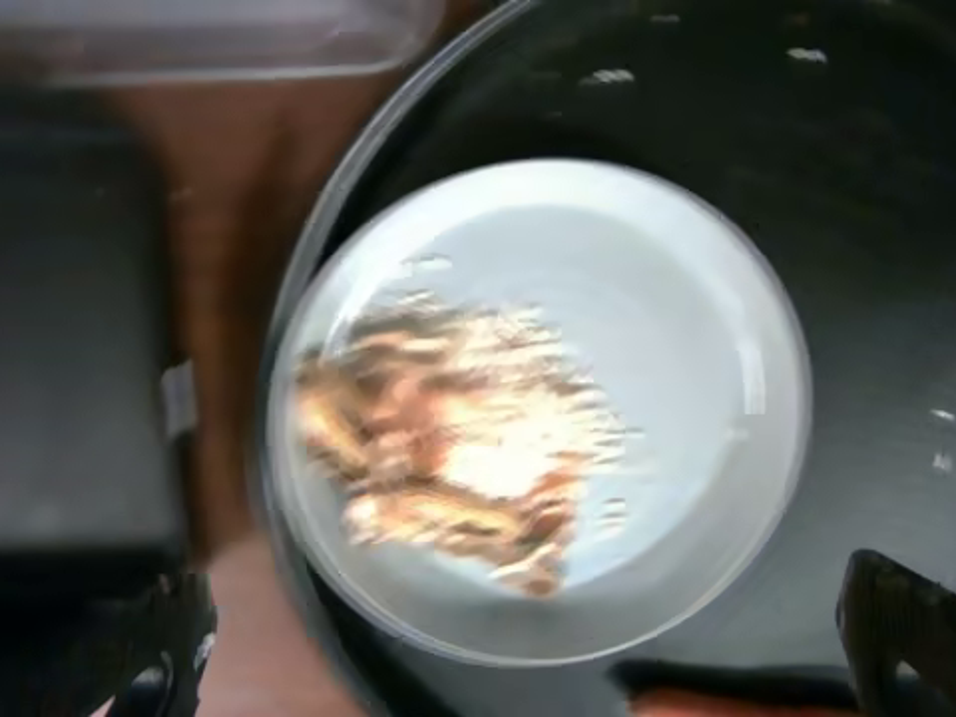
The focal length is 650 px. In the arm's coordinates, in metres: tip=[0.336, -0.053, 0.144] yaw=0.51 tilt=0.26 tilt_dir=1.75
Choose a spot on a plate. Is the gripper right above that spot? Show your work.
Plate: at (692, 379)
Spot straight below the gripper: (495, 370)
Error right in the image ≈ 0.076 m
Error up in the image ≈ -0.005 m
Image right, in the arm's axes = (cos(yaw), sin(yaw)) = (cos(0.51), sin(0.51)) = (0.873, 0.488)
Image up, in the arm's axes = (-sin(yaw), cos(yaw)) = (-0.488, 0.873)
Move = error right · image right + error up · image up = 0.076 · (0.873, 0.488) + (-0.005) · (-0.488, 0.873) = (0.069, 0.033) m
Goal = tip + move = (0.336, -0.053) + (0.069, 0.033) = (0.405, -0.020) m
Distance to move = √(0.069² + 0.033²) = 0.076 m
Lined up (within 0.02 m)? 0.076 ≥ 0.02, so no
